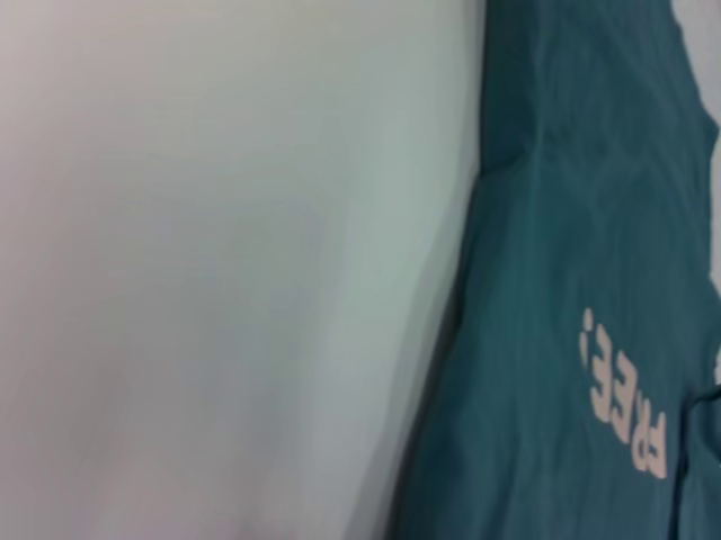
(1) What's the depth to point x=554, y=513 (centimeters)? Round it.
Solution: around 31 centimetres
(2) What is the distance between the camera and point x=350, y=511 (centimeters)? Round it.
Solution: around 20 centimetres
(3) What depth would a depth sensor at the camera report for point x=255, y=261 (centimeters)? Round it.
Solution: around 18 centimetres
